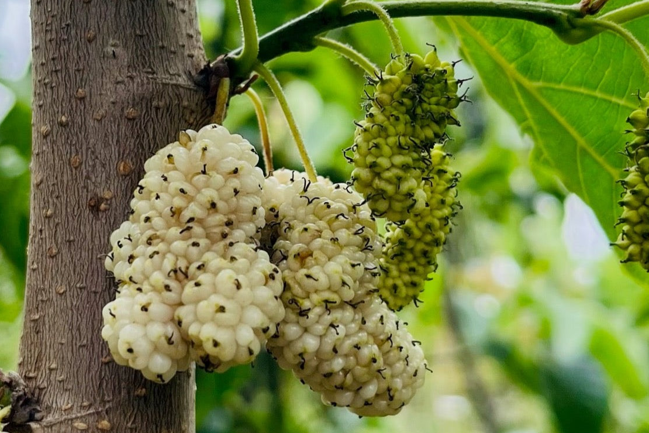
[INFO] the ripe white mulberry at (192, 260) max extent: 1.2 inches
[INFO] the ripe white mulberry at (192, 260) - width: 0.8 inches
